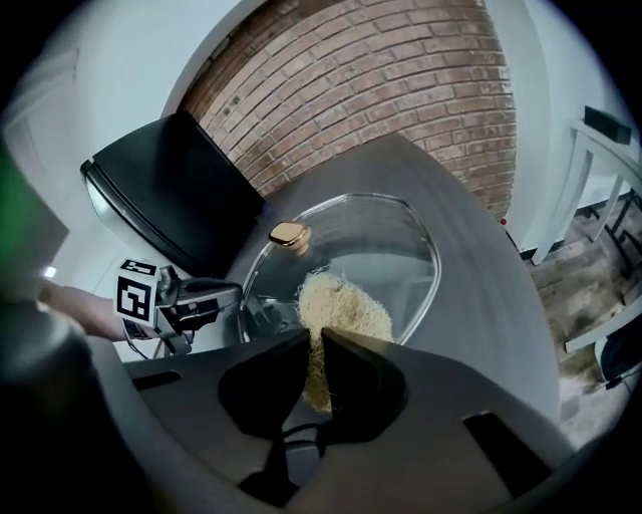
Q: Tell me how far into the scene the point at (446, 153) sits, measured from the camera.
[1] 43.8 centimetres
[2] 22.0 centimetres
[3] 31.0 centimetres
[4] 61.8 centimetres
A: 1
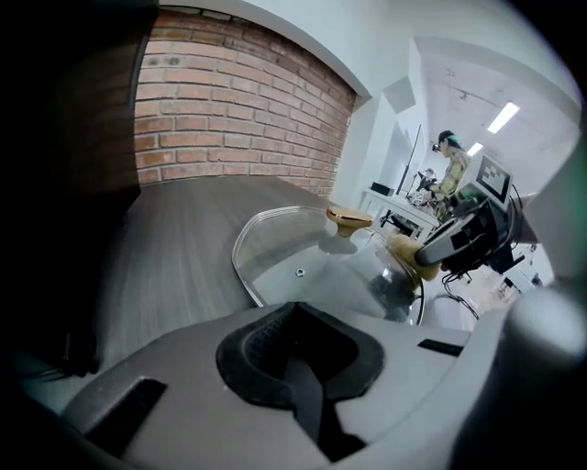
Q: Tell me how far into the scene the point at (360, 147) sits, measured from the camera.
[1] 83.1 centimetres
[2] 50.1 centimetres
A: 1
